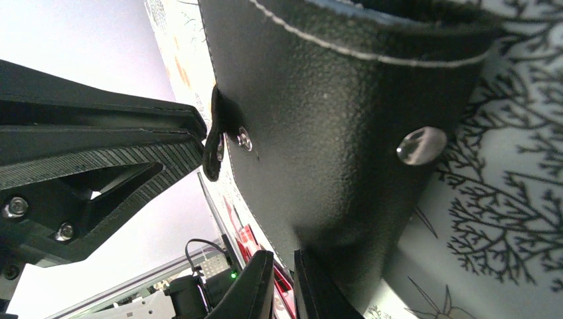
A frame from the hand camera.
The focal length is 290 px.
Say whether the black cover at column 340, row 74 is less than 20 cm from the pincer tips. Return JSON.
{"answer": true}
